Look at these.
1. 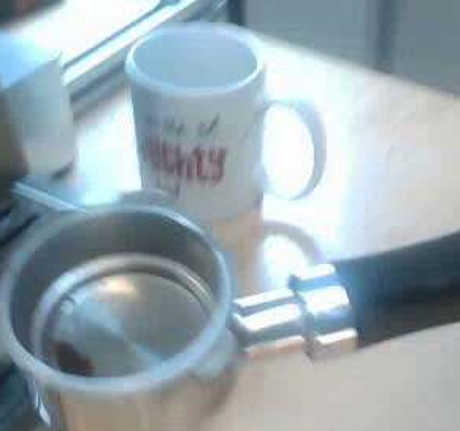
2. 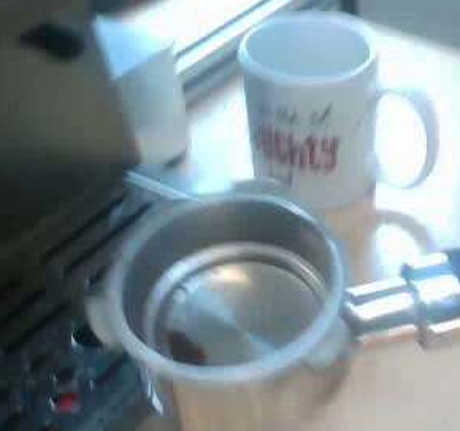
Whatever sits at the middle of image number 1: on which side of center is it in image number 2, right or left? right
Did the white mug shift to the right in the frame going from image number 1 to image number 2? yes
